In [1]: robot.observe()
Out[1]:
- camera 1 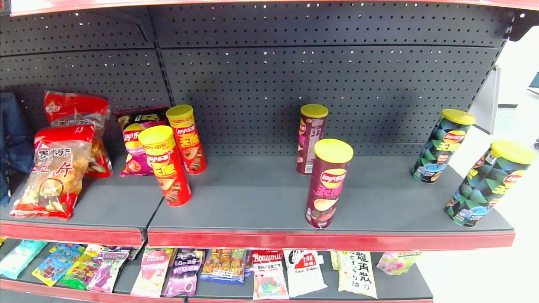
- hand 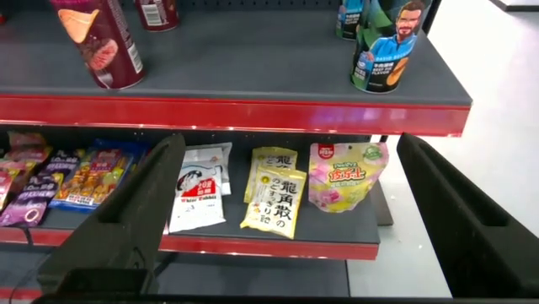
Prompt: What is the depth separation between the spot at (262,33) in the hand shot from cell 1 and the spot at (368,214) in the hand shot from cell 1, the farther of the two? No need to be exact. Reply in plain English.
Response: Compared with the spot at (262,33) in the hand shot from cell 1, the spot at (368,214) in the hand shot from cell 1 is farther from the lens by 245mm.

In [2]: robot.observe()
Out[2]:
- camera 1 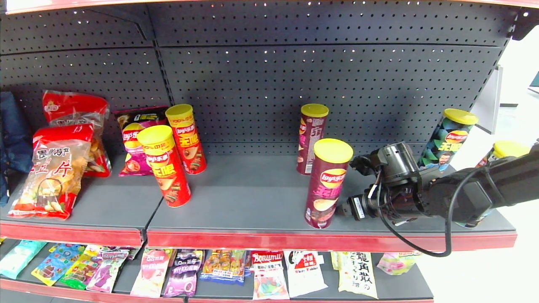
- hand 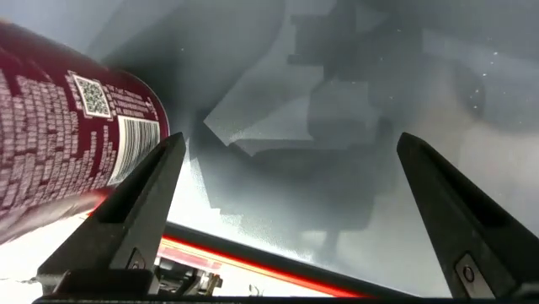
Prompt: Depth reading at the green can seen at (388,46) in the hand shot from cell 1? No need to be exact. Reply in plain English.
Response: The camera sees the green can seen at (388,46) in the hand shot from cell 1 at a depth of 312mm.

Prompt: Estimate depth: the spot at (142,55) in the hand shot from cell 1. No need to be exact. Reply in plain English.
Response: The spot at (142,55) in the hand shot from cell 1 lies at roughly 443mm from the camera.

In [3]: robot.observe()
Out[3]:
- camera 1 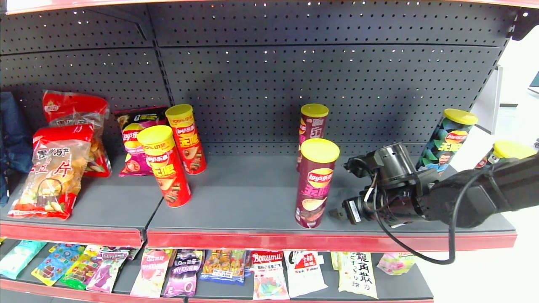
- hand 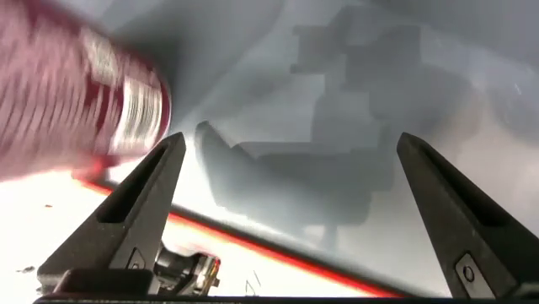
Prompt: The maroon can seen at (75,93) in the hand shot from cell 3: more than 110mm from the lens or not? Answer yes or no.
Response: No

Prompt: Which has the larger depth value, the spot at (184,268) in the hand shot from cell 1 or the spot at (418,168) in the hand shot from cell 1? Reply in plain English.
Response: As for the spot at (184,268) in the hand shot from cell 1 and the spot at (418,168) in the hand shot from cell 1, the farther away is the spot at (184,268) in the hand shot from cell 1.

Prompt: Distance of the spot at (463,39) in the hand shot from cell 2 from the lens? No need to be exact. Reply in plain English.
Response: The spot at (463,39) in the hand shot from cell 2 is at a depth of 149mm.

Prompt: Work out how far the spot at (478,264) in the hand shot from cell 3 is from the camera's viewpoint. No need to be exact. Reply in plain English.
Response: By my estimate, the spot at (478,264) in the hand shot from cell 3 is 75mm from the camera.

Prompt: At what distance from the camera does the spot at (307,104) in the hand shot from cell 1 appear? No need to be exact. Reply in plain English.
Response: The spot at (307,104) in the hand shot from cell 1 sits 352mm from the camera.

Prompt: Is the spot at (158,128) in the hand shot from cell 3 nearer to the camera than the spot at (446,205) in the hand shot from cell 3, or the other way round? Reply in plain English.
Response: Between the spot at (446,205) in the hand shot from cell 3 and the spot at (158,128) in the hand shot from cell 3, the one that comes first in depth is the spot at (446,205) in the hand shot from cell 3.

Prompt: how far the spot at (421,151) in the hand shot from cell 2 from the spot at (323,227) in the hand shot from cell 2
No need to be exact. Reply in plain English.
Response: The spot at (421,151) in the hand shot from cell 2 and the spot at (323,227) in the hand shot from cell 2 are 64mm apart.

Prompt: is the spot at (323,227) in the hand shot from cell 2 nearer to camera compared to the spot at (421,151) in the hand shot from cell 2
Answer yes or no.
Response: No

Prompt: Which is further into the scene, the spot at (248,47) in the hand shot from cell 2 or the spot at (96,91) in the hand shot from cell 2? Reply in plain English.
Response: Between the spot at (96,91) in the hand shot from cell 2 and the spot at (248,47) in the hand shot from cell 2, the one that lies farther from the camera is the spot at (248,47) in the hand shot from cell 2.

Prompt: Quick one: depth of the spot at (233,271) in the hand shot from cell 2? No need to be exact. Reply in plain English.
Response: Along the camera's viewing axis, the spot at (233,271) in the hand shot from cell 2 is 153mm out.

